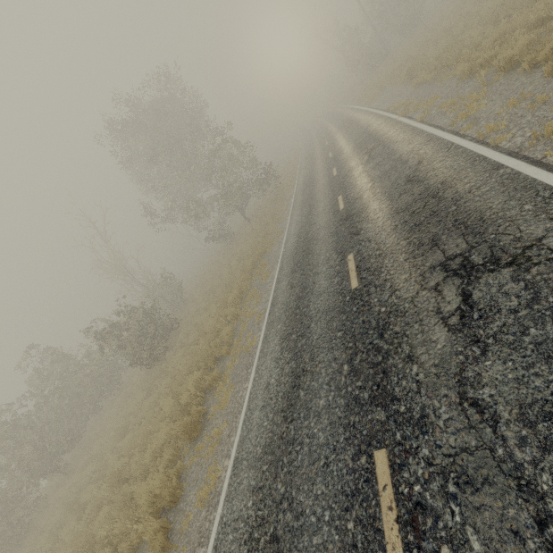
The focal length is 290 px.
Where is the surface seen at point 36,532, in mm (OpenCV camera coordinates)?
(-11801, 12569, 13996)

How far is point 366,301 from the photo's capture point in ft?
18.9

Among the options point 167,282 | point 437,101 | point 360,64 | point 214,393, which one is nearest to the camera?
point 214,393

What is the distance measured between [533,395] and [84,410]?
25978 millimetres

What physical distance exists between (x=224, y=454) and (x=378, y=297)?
16.4ft

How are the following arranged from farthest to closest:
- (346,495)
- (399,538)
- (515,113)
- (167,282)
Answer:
(167,282)
(515,113)
(346,495)
(399,538)

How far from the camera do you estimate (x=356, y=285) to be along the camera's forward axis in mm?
6425

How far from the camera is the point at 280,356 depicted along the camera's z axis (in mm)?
7128

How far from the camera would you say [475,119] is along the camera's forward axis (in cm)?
784

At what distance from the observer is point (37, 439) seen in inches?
674

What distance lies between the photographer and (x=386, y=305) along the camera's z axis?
5.23m

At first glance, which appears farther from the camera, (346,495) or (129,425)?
(129,425)

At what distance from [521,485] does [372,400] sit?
1827mm

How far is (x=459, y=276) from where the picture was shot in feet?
14.5

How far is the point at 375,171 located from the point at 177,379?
1215 cm

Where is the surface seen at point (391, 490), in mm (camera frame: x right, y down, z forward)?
(1292, 2394, 3162)

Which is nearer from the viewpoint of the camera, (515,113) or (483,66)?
(515,113)

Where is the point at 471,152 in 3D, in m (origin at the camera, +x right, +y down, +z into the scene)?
(4.53, -2.88, 6.64)

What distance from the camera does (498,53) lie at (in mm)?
9160

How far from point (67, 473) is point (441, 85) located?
1088 inches

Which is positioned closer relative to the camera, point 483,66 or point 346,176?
point 483,66

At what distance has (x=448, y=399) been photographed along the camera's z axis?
334 cm
